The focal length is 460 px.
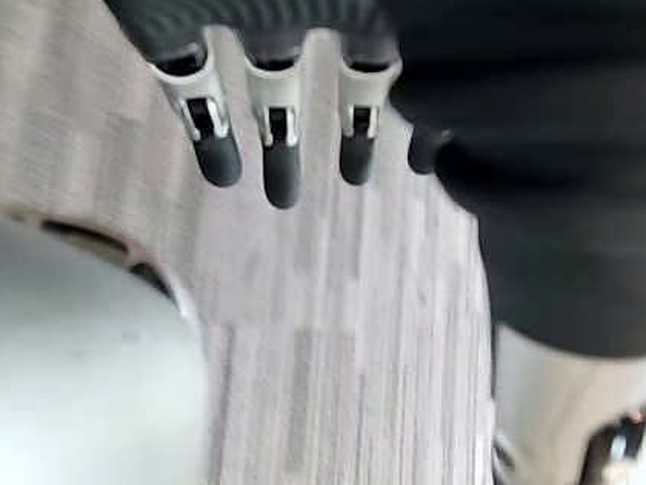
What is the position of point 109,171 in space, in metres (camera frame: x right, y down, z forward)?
(-0.274, -0.090, 0.612)

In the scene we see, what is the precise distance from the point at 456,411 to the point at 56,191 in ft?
2.569

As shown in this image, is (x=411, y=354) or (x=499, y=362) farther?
(x=411, y=354)

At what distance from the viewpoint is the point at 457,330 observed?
0.930 meters

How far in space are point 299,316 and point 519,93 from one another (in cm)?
69.0

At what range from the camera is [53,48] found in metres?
0.590

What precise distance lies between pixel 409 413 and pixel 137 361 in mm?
823

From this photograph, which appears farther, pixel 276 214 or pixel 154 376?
pixel 276 214

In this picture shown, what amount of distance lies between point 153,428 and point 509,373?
0.272ft

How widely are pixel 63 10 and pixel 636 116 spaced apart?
701mm

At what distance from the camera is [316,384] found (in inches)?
29.44

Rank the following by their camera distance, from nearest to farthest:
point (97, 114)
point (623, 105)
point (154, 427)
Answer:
point (623, 105) < point (154, 427) < point (97, 114)

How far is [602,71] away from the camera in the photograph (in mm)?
69

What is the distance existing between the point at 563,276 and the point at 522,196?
0.018 meters

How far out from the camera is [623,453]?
0.103 m

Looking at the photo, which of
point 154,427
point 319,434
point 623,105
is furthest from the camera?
point 319,434

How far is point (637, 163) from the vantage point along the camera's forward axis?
0.242ft

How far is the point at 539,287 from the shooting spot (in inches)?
3.54

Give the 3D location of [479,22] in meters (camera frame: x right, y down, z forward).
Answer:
(0.024, -0.033, 0.073)

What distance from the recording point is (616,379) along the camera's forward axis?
0.305 feet

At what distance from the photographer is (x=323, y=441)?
0.742 m

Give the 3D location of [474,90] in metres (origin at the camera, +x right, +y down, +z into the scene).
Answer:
(0.025, -0.025, 0.077)

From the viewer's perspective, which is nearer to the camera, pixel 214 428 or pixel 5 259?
pixel 5 259
